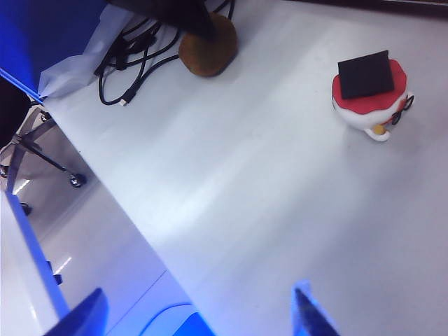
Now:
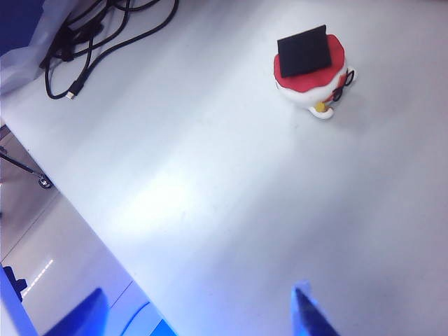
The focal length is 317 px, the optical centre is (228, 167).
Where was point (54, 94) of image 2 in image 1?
[106, 100]
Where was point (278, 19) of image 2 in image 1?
[332, 40]
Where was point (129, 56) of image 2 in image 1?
[181, 68]
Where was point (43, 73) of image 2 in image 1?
[96, 79]
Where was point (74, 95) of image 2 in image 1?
[126, 102]
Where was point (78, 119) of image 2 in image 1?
[129, 125]
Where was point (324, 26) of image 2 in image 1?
[386, 51]
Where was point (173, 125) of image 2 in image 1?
[222, 137]
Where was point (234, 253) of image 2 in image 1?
[281, 267]
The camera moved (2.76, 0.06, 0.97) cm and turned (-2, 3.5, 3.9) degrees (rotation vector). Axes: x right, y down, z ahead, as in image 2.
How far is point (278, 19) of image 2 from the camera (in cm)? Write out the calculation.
Same point in image 1: (332, 40)
Lens distortion: small
Without the rotation = (332, 40) rotated by (2, -3.5, -3.9) degrees = (303, 23)
Shift in x = 303 - 278 = 25 px
Pixels from centre = 303 - 228 = 75 px
Depth = (focal length · move right - pixels from centre · move ahead) / shift = (317 · 2.76 - 75 · 0.97) / 25 = (874.92 - 72.75) / 25 = 802.17 / 25 = 32.1 cm
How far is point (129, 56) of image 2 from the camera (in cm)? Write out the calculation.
Same point in image 1: (181, 68)
Lens distortion: small
Without the rotation = (181, 68) rotated by (2, -3.5, -3.9) degrees = (153, 59)
Shift in x = 153 - 129 = 24 px
Pixels from centre = 153 - 228 = -75 px
Depth = (focal length · move right - pixels from centre · move ahead) / shift = (317 · 2.76 - (-75) · 0.97) / 24 = (874.92 - (-72.75)) / 24 = 947.67 / 24 = 39.5 cm
